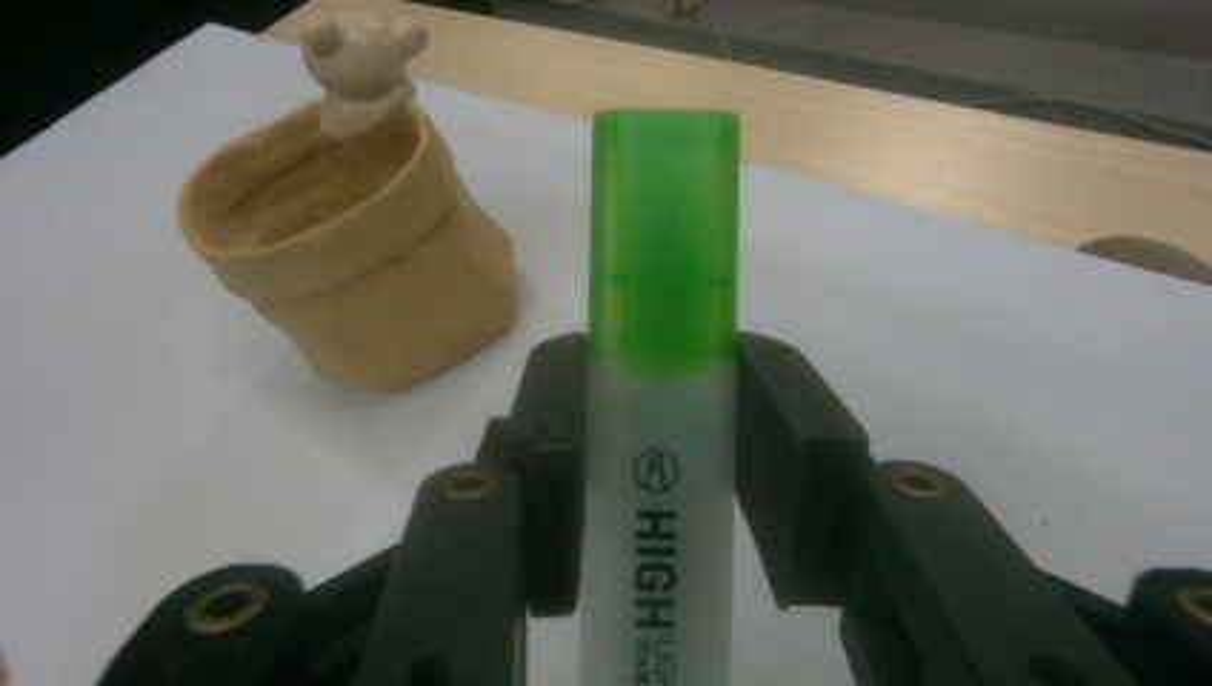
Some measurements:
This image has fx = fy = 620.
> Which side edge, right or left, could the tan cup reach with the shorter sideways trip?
left
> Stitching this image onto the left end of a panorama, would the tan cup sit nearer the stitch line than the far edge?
no
